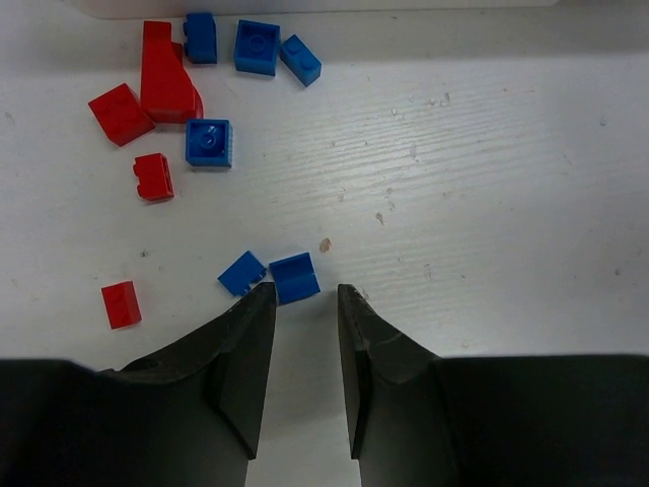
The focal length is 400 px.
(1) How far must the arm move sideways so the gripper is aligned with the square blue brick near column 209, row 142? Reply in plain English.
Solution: 3.8 centimeters to the left, more or less.
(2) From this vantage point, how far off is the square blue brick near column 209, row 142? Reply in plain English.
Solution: The camera is 14.9 centimeters from the square blue brick near column 209, row 142.
